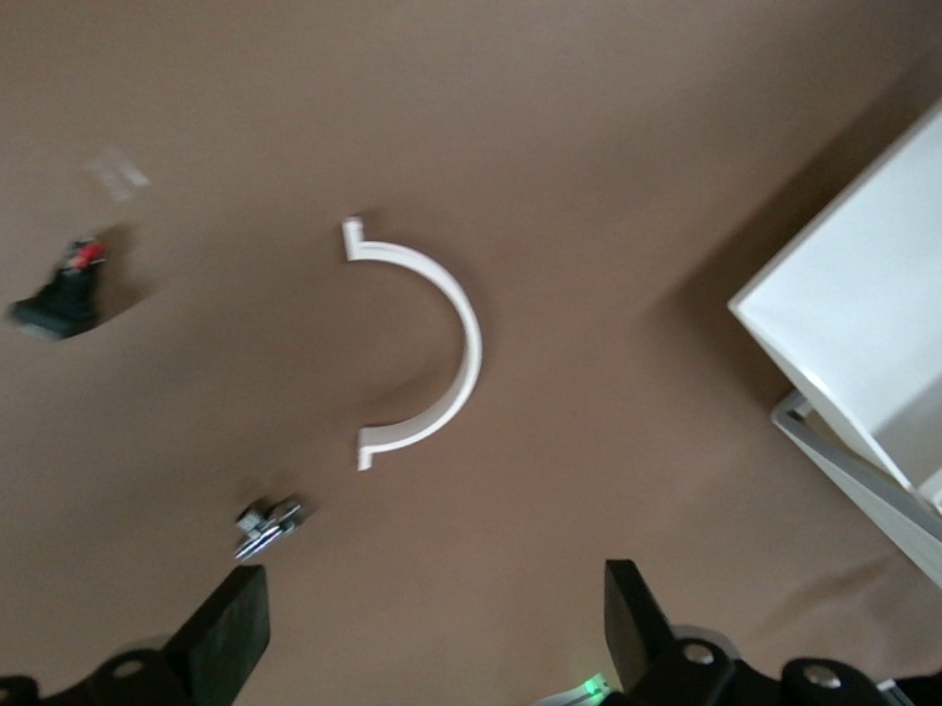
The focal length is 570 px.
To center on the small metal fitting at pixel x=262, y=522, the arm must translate left.
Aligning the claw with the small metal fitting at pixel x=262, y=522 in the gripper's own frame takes 16.3 cm to the left and 9.7 cm down.
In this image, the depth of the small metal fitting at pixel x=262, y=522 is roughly 46.2 cm.
